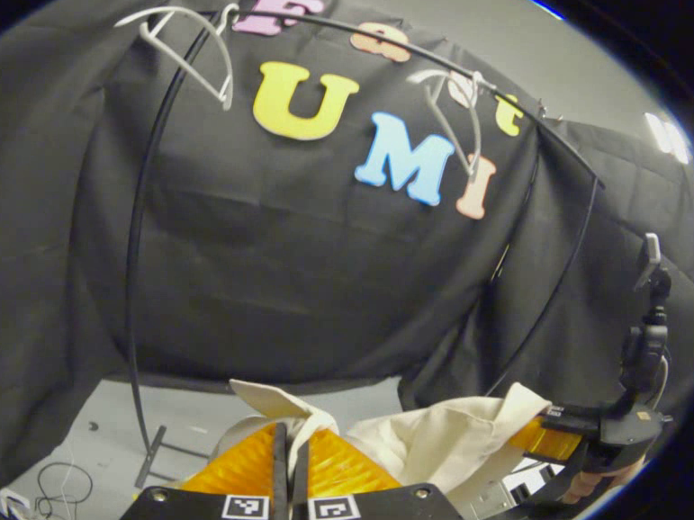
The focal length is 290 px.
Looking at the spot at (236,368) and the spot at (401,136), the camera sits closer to the spot at (401,136).
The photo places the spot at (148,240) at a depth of eighty centimetres.
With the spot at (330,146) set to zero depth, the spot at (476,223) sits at thirty-one centimetres.
